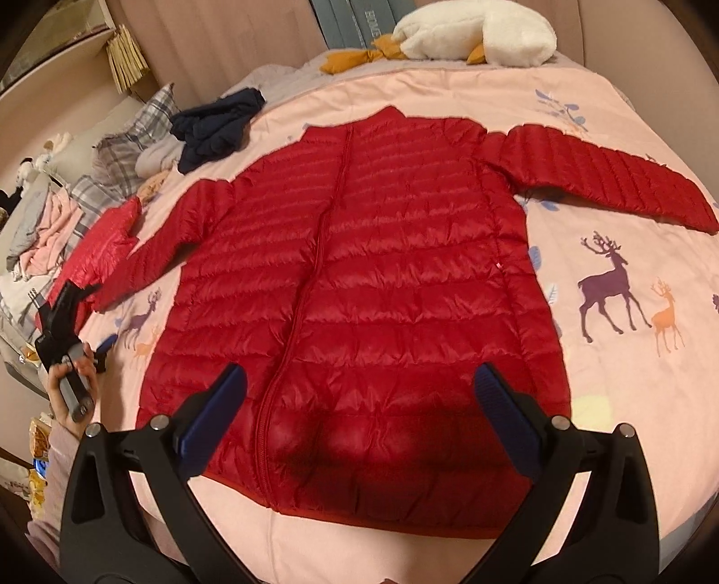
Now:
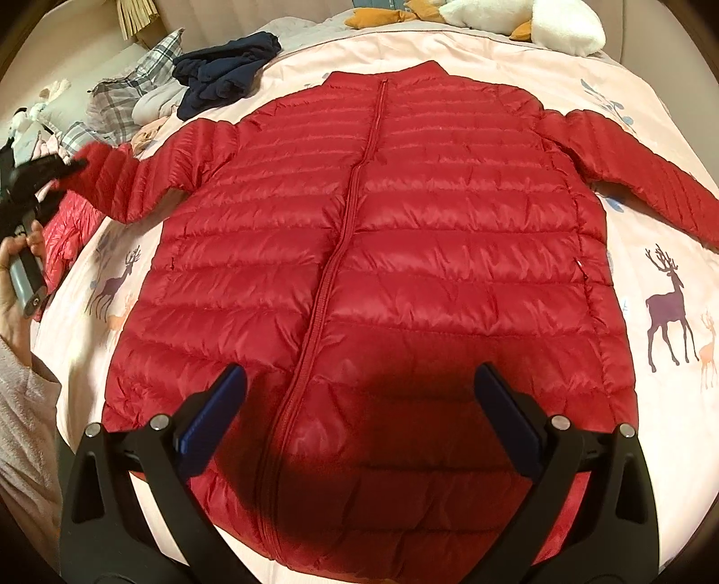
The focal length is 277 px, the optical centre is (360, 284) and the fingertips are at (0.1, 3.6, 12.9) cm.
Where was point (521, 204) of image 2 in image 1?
[444, 225]
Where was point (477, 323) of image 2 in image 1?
[405, 316]
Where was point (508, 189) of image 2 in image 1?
[435, 215]
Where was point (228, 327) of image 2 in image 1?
[237, 336]
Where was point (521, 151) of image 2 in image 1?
[453, 179]
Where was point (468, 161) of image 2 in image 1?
[407, 197]
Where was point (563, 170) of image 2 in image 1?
[489, 188]
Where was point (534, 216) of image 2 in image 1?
[455, 232]
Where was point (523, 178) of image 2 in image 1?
[449, 203]
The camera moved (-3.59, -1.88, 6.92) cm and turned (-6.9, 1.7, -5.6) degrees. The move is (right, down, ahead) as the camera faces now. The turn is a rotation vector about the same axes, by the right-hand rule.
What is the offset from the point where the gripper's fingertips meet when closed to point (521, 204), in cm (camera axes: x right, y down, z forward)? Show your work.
In image 1: (444, 225)
Lens distortion: too large to triangulate
Estimated depth ≈ 16.4 cm
Right of the camera ≈ 11.3 cm
Down from the camera ≈ -5.6 cm
Offset = (right, down, depth) - fingertips = (11.3, -5.6, 16.4) - (0.1, 3.6, 12.9) = (11.2, -9.2, 3.5) cm
Would the fingertips close on that exact spot? no
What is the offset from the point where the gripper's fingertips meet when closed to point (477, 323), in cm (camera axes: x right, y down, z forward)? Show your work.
In image 1: (405, 316)
Lens distortion: too large to triangulate
Estimated depth ≈ 13.5 cm
Right of the camera ≈ 6.2 cm
Down from the camera ≈ 2.0 cm
Offset = (right, down, depth) - fingertips = (6.2, 2.0, 13.5) - (0.1, 3.6, 12.9) = (6.1, -1.6, 0.6) cm
Would the fingertips close on that exact spot? no
